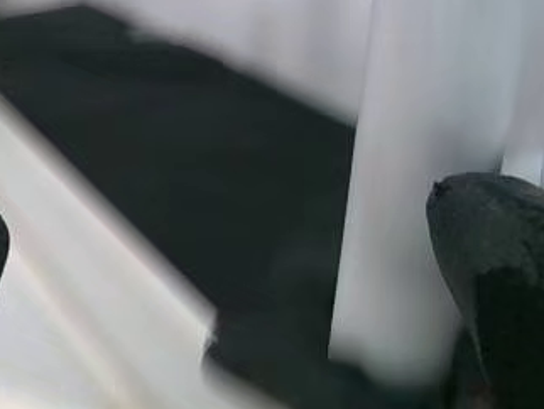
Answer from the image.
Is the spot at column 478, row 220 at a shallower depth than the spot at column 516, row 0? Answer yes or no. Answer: yes
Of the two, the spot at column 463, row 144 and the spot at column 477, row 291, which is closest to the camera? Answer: the spot at column 477, row 291
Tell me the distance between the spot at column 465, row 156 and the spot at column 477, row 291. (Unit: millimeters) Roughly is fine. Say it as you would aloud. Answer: forty-six millimetres
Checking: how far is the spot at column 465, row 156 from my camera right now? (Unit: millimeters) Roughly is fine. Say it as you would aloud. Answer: one hundred thirty-two millimetres
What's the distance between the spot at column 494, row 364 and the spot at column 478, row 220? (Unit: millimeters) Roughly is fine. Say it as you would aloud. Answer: eighteen millimetres
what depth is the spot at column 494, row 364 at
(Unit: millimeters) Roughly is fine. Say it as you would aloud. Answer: eighty-nine millimetres
